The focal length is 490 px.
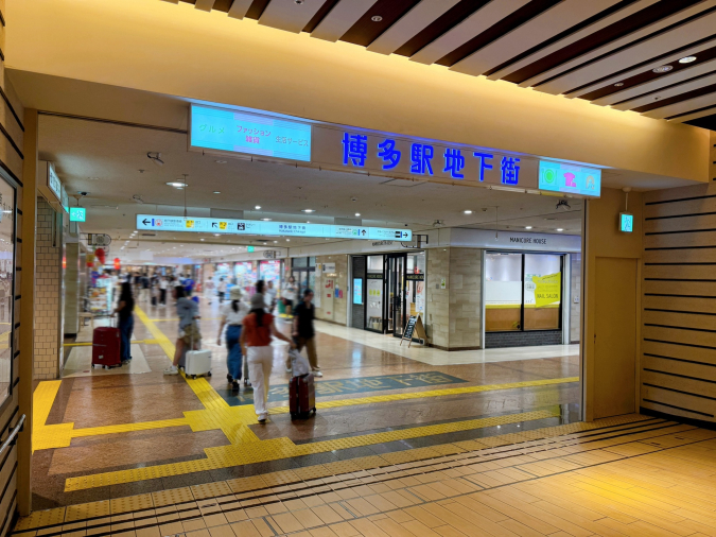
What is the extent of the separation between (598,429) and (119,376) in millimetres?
7552

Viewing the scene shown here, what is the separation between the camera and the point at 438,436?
5605 millimetres

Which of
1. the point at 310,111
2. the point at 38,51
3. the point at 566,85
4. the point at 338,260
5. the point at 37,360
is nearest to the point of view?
the point at 38,51

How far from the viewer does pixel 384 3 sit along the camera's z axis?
10.7 feet

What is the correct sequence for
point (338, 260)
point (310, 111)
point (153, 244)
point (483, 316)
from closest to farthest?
point (310, 111) < point (483, 316) < point (338, 260) < point (153, 244)

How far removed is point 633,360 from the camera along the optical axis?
6.84 metres

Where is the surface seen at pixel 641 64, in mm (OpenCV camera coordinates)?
(2376, -1713, 4086)

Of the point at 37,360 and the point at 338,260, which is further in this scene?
the point at 338,260

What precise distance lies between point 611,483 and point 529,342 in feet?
31.8

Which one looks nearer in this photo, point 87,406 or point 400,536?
point 400,536

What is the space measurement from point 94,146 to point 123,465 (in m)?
3.29

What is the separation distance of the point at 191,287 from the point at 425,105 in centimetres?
543

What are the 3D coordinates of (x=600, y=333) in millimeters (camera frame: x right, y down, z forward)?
(3269, 878, 6555)

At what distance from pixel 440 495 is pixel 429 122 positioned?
3212mm

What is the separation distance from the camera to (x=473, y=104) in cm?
456

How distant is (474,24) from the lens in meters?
3.42

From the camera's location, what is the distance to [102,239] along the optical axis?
11.9 m

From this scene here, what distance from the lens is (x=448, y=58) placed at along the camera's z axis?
4.07 m

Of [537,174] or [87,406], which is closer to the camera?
[537,174]

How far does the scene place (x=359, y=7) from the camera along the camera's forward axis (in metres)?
3.28

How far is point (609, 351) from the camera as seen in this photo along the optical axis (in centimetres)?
663

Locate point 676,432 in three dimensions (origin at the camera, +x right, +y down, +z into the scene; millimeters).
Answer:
(3930, 2024, 6016)

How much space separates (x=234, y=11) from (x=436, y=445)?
4.52 meters
